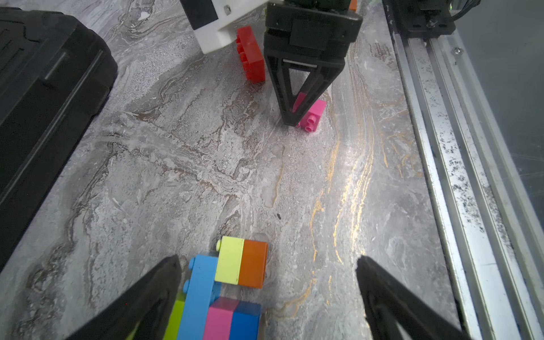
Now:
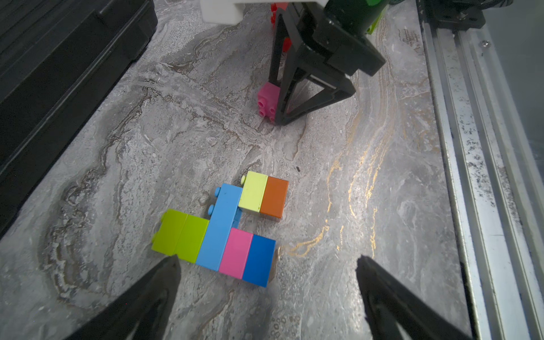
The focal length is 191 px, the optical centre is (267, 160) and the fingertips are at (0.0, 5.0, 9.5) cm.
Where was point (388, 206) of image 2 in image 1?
[375, 246]
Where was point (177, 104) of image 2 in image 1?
[145, 157]
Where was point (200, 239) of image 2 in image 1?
[176, 326]
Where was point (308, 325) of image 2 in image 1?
out of view
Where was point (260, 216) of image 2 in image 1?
[240, 285]
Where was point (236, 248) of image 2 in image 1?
[216, 330]
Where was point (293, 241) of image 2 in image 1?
[280, 301]
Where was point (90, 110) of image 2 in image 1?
[52, 178]
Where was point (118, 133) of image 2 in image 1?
[84, 199]
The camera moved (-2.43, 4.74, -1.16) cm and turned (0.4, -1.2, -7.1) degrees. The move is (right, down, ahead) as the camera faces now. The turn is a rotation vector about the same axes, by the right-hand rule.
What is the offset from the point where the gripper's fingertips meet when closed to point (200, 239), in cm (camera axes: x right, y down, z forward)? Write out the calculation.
In image 1: (176, 326)
Lens distortion: small
Corrected for the turn = (176, 326) rotated by (-0.4, 1.2, 7.1) degrees = (161, 314)
Disparity in y = 314 − 239 = 75 px
Pixels from centre = 314 − 160 = 154 px
Depth = (focal length × move down − pixels from centre × move ahead) / disparity = (191 × 4.74 − 154 × (-1.16)) / 75 = (905.34 − (-178.64)) / 75 = 1083.98 / 75 = 14.5 cm
Right of the camera ≈ -5.1 cm
Down from the camera ≈ 5.6 cm
From the fingertips = (right, down, depth) − fingertips = (-5.1, 5.6, 14.5) − (0.0, 5.0, 9.5) = (-5.1, 0.6, 5.0) cm
If I closed now, would that point be between the fingertips? no
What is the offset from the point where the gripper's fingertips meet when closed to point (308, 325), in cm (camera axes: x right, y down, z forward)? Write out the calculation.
In image 1: out of view, so can't triangulate
Depth by eye ≈ 15.9 cm
Right of the camera ≈ 3.4 cm
Down from the camera ≈ 12.9 cm
From the fingertips = (right, down, depth) − fingertips = (3.4, 12.9, 15.9) − (0.0, 5.0, 9.5) = (3.4, 7.9, 6.4) cm
If I closed now, would that point be between the fingertips? no
